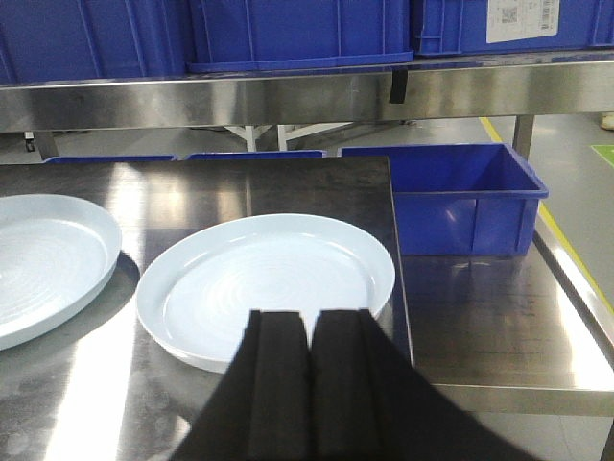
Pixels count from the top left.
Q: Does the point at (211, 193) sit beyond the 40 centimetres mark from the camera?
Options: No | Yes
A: Yes
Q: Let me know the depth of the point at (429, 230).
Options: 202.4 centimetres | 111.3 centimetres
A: 111.3 centimetres
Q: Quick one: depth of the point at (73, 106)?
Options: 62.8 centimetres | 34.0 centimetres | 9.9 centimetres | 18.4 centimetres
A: 62.8 centimetres
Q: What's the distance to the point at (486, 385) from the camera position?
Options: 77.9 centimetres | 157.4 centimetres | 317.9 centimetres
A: 77.9 centimetres
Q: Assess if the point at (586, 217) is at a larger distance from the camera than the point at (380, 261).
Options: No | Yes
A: Yes
